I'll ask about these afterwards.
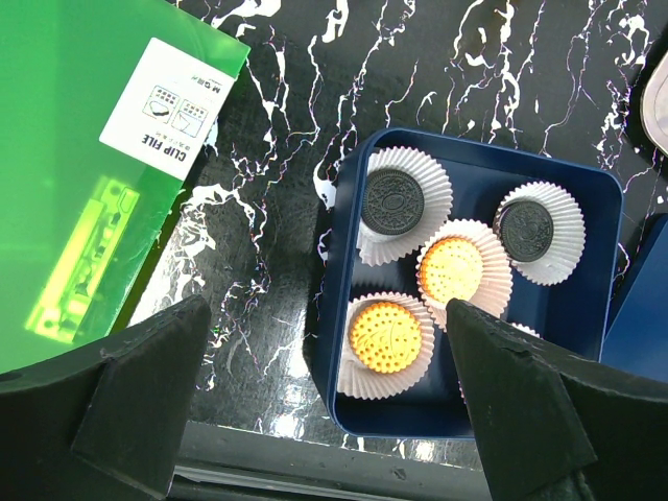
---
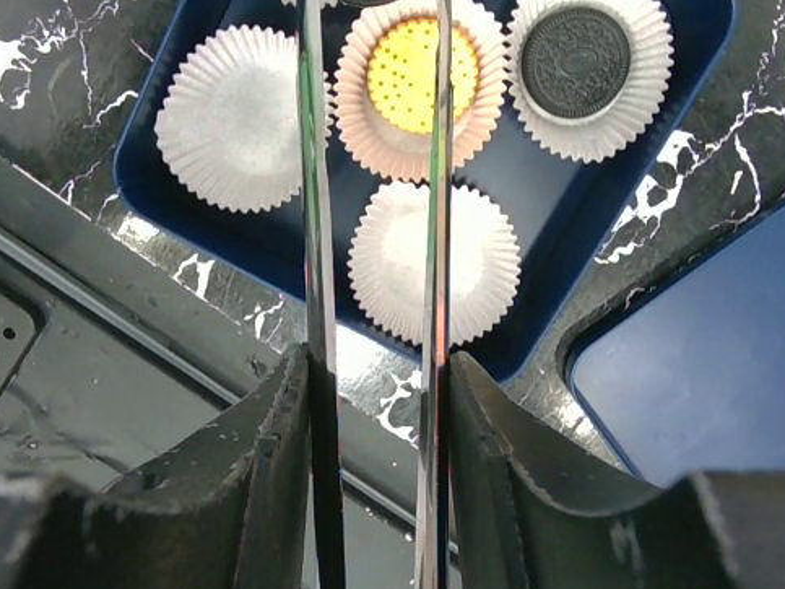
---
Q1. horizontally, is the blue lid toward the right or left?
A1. Right.

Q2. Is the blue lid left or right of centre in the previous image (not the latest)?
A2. Right.

